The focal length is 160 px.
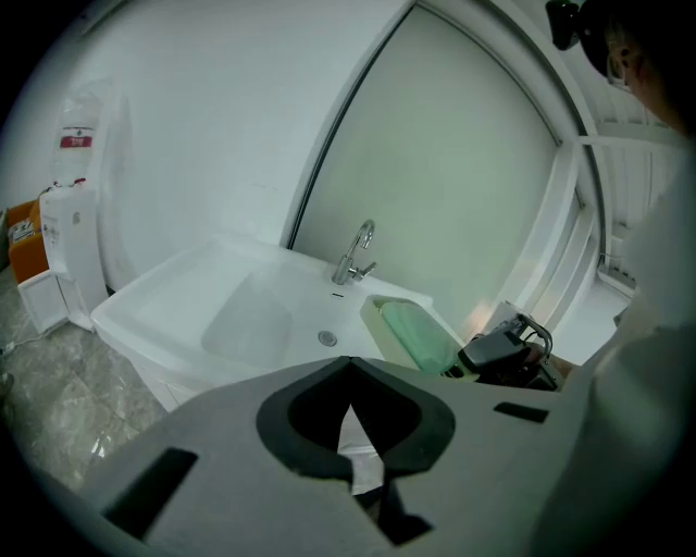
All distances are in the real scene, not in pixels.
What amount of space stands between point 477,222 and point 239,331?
1.20m

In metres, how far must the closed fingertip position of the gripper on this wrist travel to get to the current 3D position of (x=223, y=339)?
0.32

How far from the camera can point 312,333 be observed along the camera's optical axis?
53.0 cm

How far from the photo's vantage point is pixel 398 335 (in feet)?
0.42

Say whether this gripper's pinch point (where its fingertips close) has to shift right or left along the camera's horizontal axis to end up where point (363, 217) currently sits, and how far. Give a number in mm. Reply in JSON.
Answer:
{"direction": "right", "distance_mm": 59}

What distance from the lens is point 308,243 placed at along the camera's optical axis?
0.74m

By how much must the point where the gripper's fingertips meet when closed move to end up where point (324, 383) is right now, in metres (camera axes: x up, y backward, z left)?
(0.000, 0.035, 0.020)

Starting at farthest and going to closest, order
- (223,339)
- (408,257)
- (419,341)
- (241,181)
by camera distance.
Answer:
(408,257) → (241,181) → (223,339) → (419,341)

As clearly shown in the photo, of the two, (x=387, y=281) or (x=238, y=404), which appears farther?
(x=387, y=281)

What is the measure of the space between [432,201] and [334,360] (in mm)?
859

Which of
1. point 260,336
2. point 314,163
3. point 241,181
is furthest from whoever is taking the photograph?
point 314,163

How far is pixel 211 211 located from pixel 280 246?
1.015 ft

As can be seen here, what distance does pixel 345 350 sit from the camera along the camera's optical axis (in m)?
0.53

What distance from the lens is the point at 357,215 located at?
0.71 m

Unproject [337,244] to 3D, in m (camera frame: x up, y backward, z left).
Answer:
(0.160, -0.755, 0.053)

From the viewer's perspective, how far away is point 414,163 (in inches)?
24.80

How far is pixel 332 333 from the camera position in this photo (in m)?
0.57

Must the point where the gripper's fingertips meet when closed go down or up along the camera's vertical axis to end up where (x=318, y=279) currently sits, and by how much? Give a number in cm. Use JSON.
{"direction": "up", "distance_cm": 5.1}

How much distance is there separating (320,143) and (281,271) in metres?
0.51

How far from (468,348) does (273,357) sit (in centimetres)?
42.4

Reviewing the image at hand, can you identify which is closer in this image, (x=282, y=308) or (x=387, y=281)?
(x=282, y=308)

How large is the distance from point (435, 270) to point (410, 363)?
0.91 metres

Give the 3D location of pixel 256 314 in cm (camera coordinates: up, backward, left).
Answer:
(-10.4, -42.3, 26.3)

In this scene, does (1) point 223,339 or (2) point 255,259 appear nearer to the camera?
(1) point 223,339

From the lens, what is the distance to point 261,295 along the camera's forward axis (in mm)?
478

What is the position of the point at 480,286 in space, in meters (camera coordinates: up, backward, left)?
(-0.060, -1.004, -0.950)

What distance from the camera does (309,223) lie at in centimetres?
69.9
